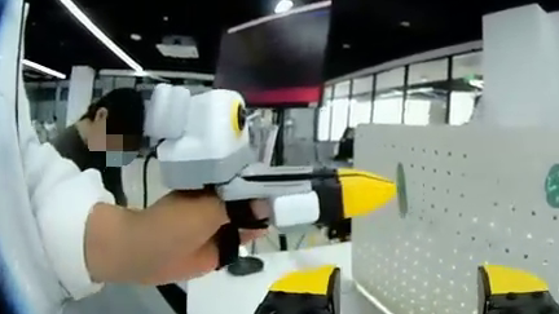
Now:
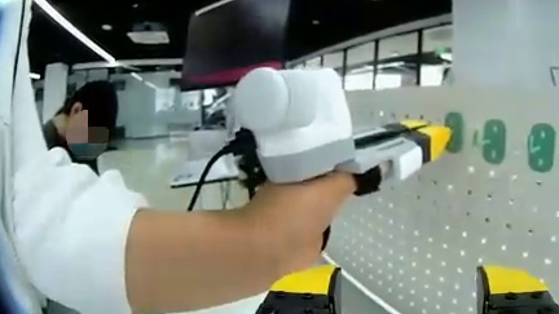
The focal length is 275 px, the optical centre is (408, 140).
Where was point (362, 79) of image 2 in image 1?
[392, 105]
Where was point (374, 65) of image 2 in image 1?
[404, 90]
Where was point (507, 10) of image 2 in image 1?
[537, 37]
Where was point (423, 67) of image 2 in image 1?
[454, 94]
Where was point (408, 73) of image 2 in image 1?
[438, 98]
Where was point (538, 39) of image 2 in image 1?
out of view
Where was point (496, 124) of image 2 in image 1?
out of view
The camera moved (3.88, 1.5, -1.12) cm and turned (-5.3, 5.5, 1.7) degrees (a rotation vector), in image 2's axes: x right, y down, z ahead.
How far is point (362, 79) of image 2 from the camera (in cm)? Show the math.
In image 1: (392, 105)
Lens distortion: small
With the camera's turn undone = (392, 105) rotated by (5.3, -5.5, -1.7) degrees = (363, 79)
Disparity in x = 363 − 362 = 1 px, too small to triangulate
Depth by eye ≈ 509.3 cm
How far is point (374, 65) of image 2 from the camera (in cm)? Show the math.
In image 1: (404, 90)
Lens distortion: small
With the camera's turn undone = (404, 90) rotated by (5.3, -5.5, -1.7) degrees = (375, 63)
Disparity in y = 63 − 65 = -2 px, too small to triangulate
Depth by eye ≈ 484.7 cm
